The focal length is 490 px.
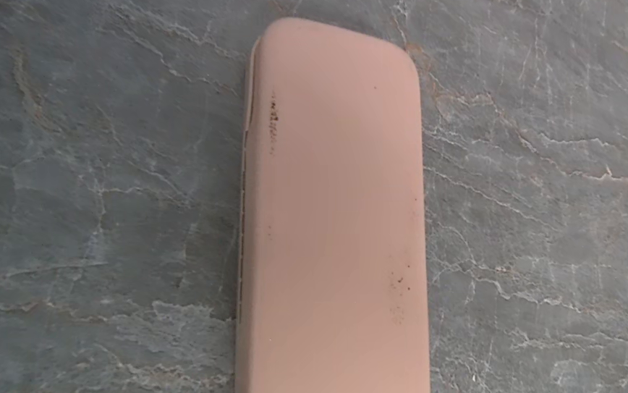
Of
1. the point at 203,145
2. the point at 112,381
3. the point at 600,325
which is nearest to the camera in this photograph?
the point at 112,381

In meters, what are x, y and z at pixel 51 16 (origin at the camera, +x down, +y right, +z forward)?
(-0.060, -0.090, 0.202)

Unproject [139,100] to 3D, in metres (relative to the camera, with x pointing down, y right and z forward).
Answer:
(-0.034, -0.063, 0.205)

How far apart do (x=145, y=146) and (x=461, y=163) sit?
14.5cm

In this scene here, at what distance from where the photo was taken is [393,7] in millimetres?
251

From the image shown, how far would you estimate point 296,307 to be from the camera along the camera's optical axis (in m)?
0.177

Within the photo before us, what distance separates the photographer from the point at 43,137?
194mm

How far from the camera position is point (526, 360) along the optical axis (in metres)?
0.235

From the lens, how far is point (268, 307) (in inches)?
6.90

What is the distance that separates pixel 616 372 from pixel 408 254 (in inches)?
6.62

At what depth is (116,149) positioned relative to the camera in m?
0.200

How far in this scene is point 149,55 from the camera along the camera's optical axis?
0.210 metres

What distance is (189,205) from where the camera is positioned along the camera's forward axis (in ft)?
0.668

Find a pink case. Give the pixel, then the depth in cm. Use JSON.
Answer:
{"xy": [335, 251], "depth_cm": 18.5}

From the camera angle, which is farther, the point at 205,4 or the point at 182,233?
the point at 205,4

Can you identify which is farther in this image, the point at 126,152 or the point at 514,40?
the point at 514,40

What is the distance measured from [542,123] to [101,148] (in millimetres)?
223

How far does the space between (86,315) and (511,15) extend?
0.256m
